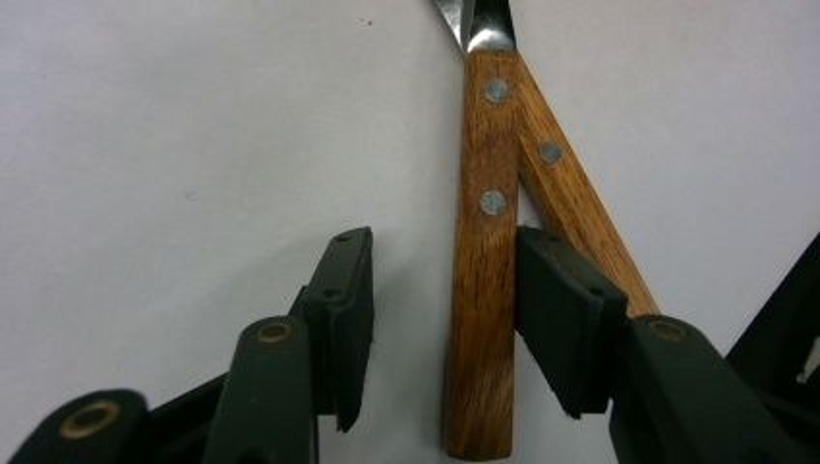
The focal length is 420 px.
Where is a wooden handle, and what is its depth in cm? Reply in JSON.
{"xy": [480, 356], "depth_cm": 9.0}
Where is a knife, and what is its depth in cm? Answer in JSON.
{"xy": [517, 147], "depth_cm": 9.0}
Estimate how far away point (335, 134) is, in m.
0.117
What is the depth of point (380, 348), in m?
0.109
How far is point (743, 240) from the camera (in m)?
0.123
